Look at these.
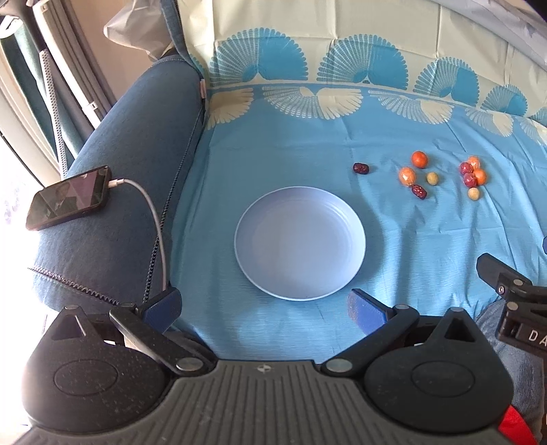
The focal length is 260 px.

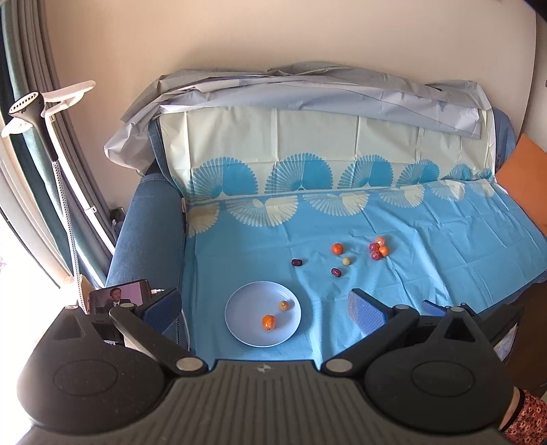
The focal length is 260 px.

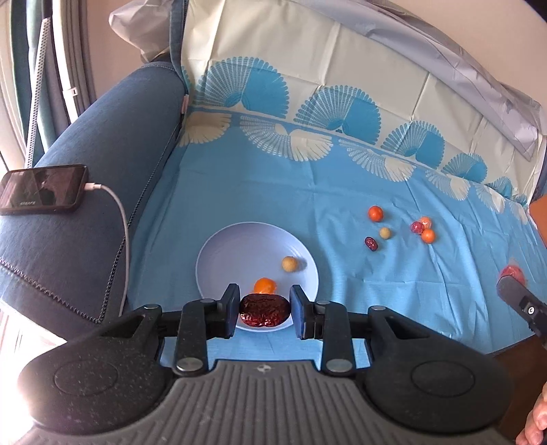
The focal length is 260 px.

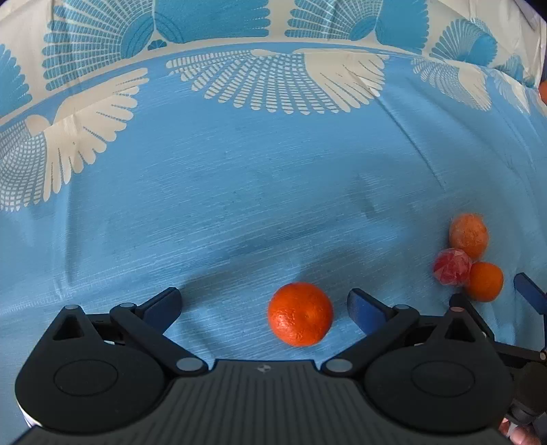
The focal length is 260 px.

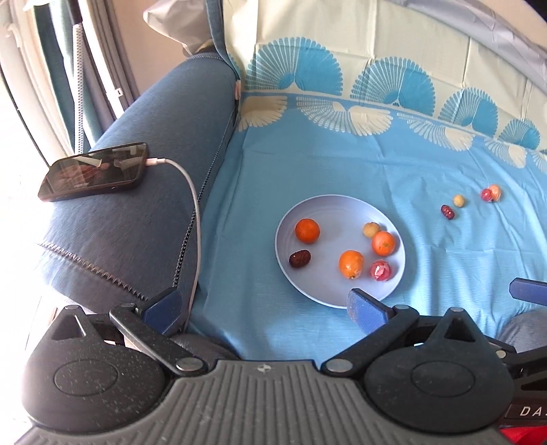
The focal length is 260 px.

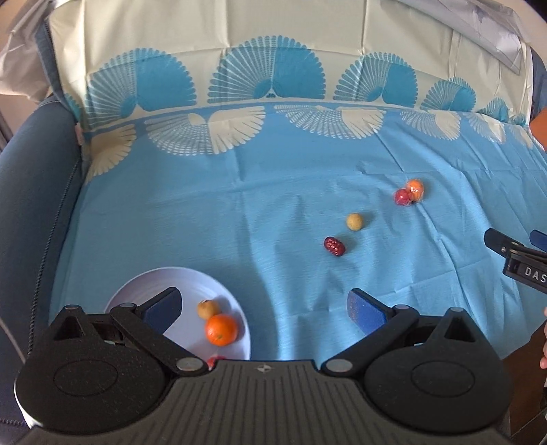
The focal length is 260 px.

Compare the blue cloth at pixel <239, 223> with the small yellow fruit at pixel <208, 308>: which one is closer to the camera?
the small yellow fruit
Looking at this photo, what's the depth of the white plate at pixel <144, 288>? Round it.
around 30 centimetres
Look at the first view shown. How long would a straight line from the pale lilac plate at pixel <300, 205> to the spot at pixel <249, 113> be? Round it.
around 33 centimetres
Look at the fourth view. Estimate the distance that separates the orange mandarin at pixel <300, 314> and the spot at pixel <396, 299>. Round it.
around 7 centimetres
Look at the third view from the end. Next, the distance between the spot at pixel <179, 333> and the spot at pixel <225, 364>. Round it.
around 9 centimetres
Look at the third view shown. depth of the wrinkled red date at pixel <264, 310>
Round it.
around 13 centimetres
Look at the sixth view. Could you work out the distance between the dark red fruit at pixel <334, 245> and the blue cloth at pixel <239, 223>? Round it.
around 14 centimetres
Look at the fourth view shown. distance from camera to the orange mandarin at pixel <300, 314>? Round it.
around 12 centimetres
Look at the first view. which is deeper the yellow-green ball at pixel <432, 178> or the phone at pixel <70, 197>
the yellow-green ball
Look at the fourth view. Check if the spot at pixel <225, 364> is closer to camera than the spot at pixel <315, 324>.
yep
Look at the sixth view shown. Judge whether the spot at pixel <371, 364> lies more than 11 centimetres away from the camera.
nope
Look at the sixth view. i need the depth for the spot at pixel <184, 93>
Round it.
around 47 centimetres
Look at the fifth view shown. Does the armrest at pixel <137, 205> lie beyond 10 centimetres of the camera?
yep
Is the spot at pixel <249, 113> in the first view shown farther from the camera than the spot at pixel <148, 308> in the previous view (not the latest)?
yep
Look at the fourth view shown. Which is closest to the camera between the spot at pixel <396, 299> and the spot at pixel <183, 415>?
the spot at pixel <183, 415>
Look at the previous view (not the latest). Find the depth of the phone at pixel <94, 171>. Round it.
around 25 centimetres
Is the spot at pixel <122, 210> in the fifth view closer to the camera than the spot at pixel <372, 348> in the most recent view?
nope
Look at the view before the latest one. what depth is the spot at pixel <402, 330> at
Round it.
around 7 centimetres
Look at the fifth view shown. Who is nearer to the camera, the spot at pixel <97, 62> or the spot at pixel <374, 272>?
the spot at pixel <374, 272>
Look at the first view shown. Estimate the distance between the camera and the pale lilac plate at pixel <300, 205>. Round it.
around 42 centimetres
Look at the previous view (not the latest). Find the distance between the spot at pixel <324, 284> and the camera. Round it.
around 33 centimetres
